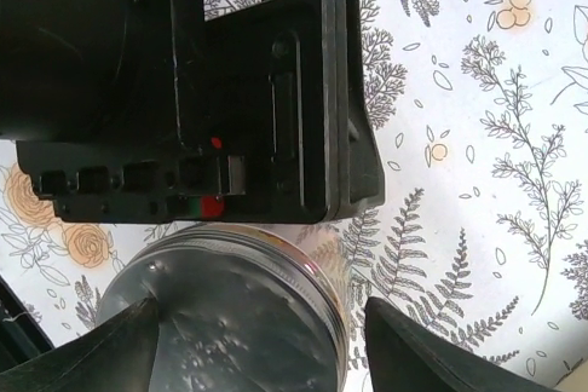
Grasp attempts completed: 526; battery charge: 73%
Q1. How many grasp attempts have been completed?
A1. A total of 526 grasp attempts have been completed.

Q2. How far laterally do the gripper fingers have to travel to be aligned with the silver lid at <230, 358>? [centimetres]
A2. 0.9 centimetres left

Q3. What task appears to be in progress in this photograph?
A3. Grasping a round object

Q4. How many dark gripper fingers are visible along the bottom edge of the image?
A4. Two

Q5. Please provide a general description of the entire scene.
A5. A round object with a shiny grey top sits on a white surface printed with ferns, leaves and orange flowers. A bulky black device with a small red part is seen above it, and dark gripper fingers reach in from the bottom edge.

